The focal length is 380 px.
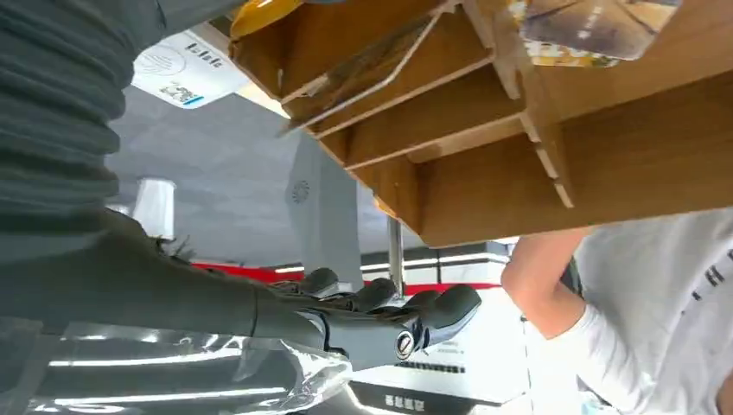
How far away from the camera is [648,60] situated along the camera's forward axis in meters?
0.169

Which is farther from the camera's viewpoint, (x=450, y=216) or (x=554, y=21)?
(x=450, y=216)

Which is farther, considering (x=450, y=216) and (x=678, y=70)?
(x=450, y=216)

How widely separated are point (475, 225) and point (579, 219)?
0.058 metres

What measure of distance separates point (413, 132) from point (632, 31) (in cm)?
10.1

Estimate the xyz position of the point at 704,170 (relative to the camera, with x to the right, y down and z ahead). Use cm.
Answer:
(15.1, -1.8, 16.5)

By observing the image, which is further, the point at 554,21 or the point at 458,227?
the point at 458,227

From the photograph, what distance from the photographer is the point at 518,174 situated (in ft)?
0.722

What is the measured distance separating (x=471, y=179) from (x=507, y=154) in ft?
0.087

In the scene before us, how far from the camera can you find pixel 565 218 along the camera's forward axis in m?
0.199

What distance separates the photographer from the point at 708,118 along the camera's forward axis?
168 millimetres

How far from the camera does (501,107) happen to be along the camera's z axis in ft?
0.506

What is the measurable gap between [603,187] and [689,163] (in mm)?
35

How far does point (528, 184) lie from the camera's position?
0.215m

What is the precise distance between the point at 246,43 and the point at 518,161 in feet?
0.527

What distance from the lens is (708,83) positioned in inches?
6.67

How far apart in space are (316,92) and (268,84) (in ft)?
0.079

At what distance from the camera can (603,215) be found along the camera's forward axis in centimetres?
18.8

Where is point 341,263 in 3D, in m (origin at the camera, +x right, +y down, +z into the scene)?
(-0.082, 0.172, 1.215)

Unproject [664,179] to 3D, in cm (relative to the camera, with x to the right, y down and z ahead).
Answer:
(14.0, -1.4, 17.4)

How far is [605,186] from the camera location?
190mm
